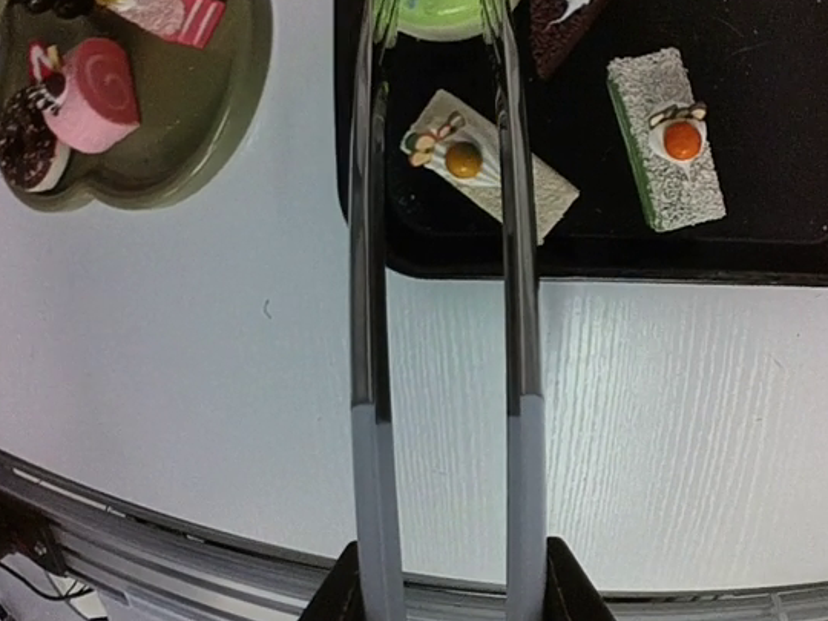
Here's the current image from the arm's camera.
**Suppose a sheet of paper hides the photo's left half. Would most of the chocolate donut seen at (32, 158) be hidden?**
yes

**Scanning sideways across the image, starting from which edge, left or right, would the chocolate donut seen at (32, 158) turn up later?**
right

